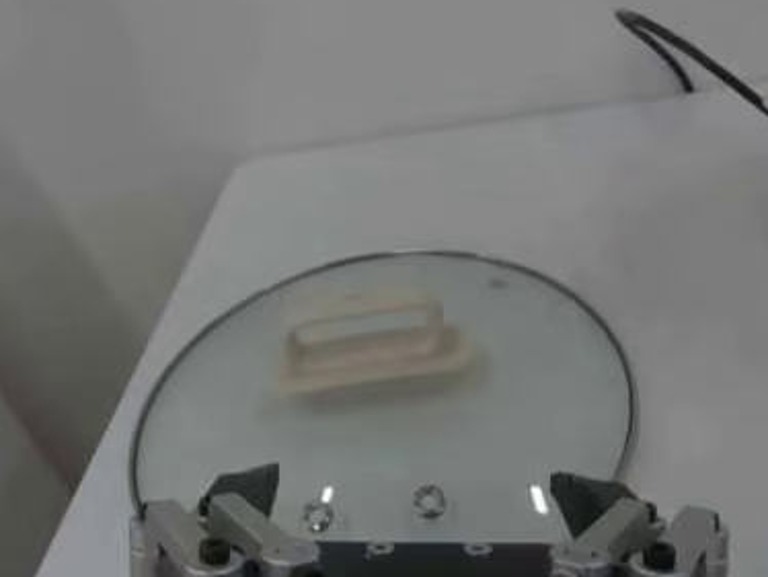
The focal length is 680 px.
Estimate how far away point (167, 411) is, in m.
0.40
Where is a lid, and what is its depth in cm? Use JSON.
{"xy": [489, 385], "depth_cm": 38.0}
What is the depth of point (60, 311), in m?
0.81
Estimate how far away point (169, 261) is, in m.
0.77
